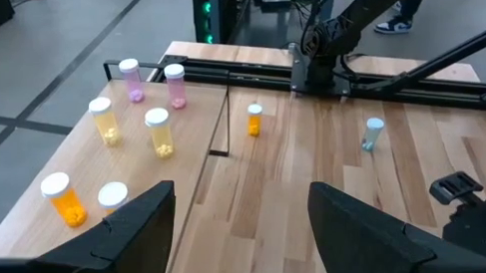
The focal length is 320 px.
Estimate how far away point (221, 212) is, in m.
0.507
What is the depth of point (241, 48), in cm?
85.7
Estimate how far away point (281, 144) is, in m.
0.602
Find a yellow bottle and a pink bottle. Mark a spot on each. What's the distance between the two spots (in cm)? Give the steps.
Yellow bottle: pixel (100, 107), depth ≈ 38.4 cm
Pink bottle: pixel (173, 70), depth ≈ 43.7 cm
Gap in the image plane ≈ 9.7 cm
Depth gap = 43.7 - 38.4 = 5.3 cm
Straight-line distance = sqrt(gap in the image plane^2 + depth gap^2) = sqrt(9.7^2 + 5.3^2) = 11.1 cm
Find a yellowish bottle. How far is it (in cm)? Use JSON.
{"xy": [58, 191], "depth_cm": 29.8}
